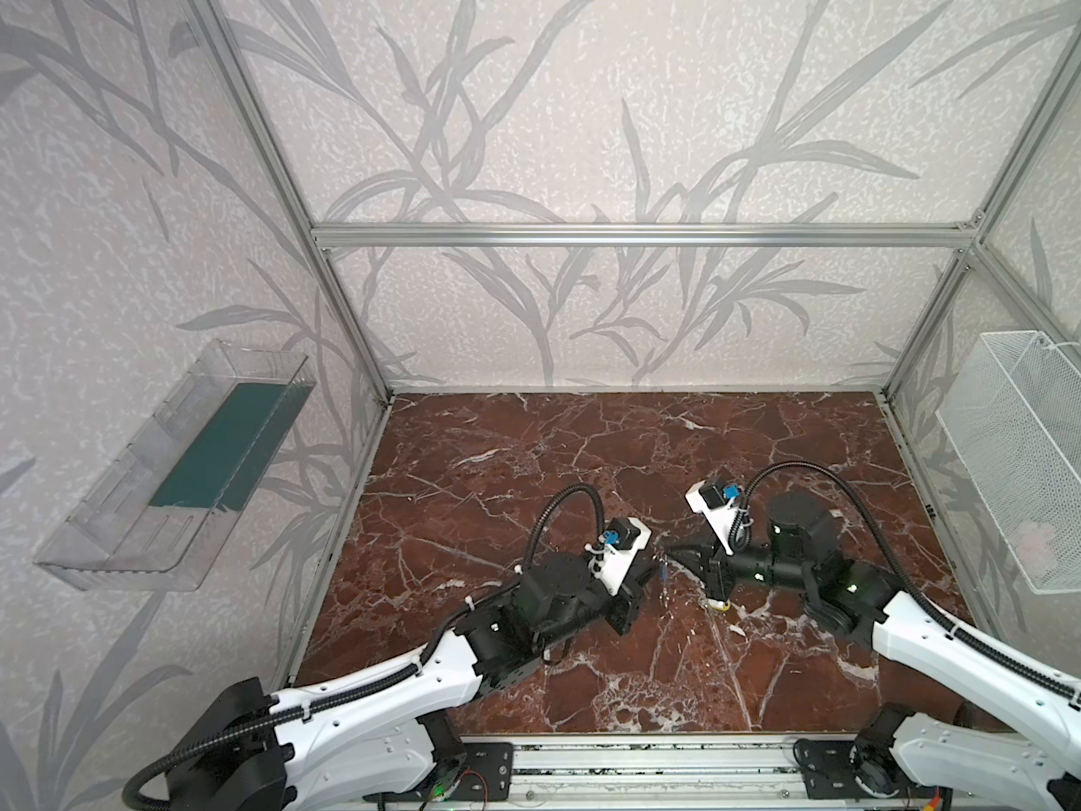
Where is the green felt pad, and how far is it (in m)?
(238, 444), 0.654 m
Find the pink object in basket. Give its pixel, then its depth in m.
(1032, 539), 0.758 m
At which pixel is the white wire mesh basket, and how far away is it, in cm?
(1075, 516), 77.1 cm
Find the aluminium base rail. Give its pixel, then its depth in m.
(740, 769), 0.770 m
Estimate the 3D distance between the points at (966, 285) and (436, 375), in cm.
112.1
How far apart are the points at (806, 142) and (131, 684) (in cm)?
119.9
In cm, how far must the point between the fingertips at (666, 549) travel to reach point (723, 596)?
11.1
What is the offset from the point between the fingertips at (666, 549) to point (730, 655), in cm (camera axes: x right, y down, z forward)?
11.7, 19.7, 12.3
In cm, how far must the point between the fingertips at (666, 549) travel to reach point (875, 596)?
27.2
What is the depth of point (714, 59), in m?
0.780
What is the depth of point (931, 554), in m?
0.980
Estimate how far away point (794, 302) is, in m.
1.114
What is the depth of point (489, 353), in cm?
120.4
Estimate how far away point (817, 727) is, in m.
0.801
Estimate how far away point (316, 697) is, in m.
0.456
